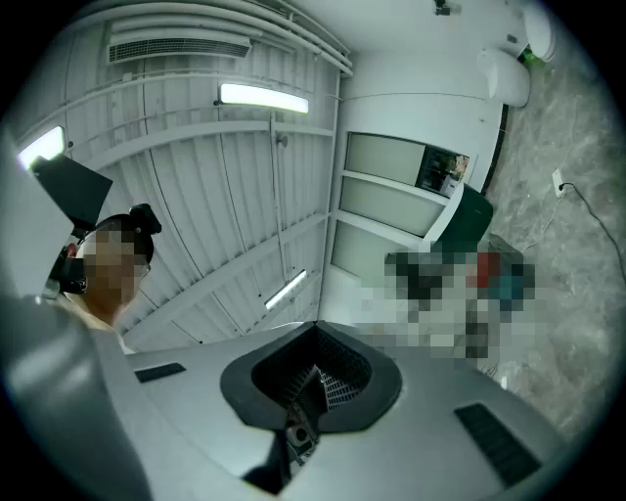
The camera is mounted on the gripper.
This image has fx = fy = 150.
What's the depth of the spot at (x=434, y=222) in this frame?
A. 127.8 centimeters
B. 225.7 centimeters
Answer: B
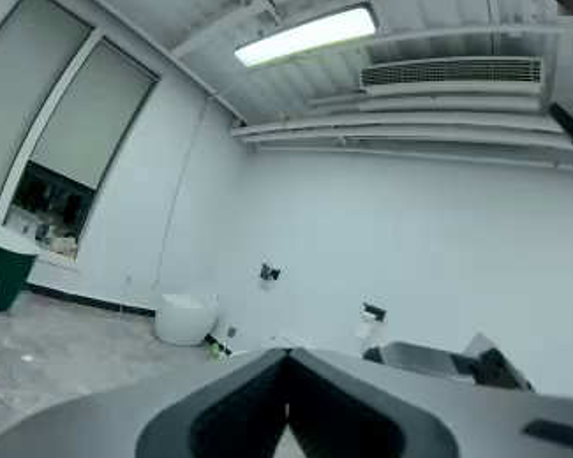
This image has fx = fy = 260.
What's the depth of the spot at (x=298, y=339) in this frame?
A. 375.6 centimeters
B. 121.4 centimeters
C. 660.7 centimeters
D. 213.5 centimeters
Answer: D
